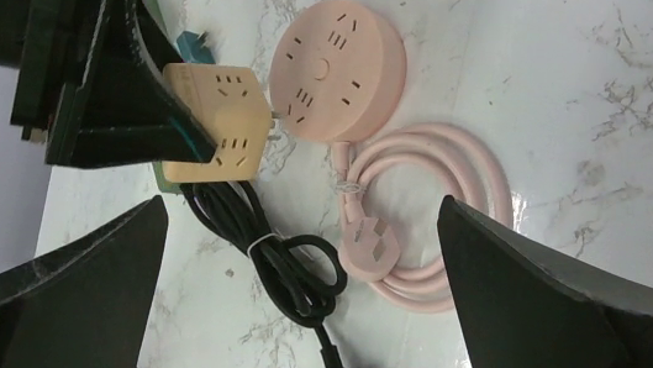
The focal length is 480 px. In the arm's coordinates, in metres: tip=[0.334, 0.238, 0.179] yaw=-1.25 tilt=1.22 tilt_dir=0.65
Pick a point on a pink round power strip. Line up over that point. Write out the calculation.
Pink round power strip: pixel (338, 64)
Spot straight below the gripper: (495, 230)
Gap right in the image ~ -0.082 m
Gap up in the image ~ 0.111 m
Image right, in the arm's axes = (cos(yaw), sin(yaw)) = (cos(-1.25), sin(-1.25)) = (0.315, -0.949)
Image up, in the arm's axes = (-sin(yaw), cos(yaw)) = (0.949, 0.315)
Move = gap right * image right + gap up * image up = -0.082 * (0.315, -0.949) + 0.111 * (0.949, 0.315) = (0.080, 0.113) m
New position = tip + move = (0.334, 0.238) + (0.080, 0.113) = (0.414, 0.351) m
Distance to move = sqrt(0.080**2 + 0.113**2) = 0.138 m
Lined up before moving (within 0.02 m)? 0.138 >= 0.02, so no
